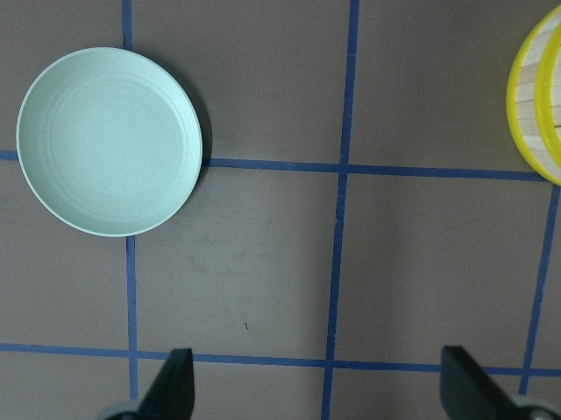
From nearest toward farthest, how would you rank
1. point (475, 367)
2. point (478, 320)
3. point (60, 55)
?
point (475, 367), point (60, 55), point (478, 320)

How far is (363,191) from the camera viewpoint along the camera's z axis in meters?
0.462

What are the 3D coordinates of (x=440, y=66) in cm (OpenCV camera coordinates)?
(16.9, -15.4, 43.8)

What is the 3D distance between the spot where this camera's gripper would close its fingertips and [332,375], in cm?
37.4

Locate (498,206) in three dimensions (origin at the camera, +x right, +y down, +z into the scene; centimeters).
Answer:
(24.4, -0.3, 46.2)

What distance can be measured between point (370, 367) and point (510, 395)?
179 millimetres

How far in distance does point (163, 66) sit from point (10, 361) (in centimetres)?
41.3

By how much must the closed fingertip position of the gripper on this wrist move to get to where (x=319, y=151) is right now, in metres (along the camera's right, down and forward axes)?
(0.028, -0.123, 0.295)

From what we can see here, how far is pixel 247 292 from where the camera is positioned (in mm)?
485

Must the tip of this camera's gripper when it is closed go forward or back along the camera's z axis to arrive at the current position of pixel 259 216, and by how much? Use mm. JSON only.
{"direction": "forward", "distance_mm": 309}

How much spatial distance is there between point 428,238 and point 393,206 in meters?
0.056

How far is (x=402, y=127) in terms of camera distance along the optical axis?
0.450 metres

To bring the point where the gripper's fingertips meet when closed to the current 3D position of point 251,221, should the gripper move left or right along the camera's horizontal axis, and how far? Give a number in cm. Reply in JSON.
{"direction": "left", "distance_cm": 5.0}

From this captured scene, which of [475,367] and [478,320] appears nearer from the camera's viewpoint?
[475,367]

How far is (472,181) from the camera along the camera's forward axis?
0.458 meters

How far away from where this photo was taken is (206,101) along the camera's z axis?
1.472 ft

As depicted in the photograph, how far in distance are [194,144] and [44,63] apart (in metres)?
0.188

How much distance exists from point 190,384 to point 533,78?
0.420m

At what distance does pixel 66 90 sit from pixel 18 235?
0.182 m

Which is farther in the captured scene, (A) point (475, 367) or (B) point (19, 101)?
(B) point (19, 101)

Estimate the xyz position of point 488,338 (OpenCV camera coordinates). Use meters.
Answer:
(0.247, 0.156, 0.489)

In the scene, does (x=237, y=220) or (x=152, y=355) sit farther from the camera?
(x=152, y=355)

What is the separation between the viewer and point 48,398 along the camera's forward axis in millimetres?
513

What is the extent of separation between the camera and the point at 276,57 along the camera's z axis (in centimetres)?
44.0

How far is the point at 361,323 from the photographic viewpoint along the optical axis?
489 millimetres

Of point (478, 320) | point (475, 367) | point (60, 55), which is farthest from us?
point (478, 320)

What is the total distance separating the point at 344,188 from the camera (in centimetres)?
46.2
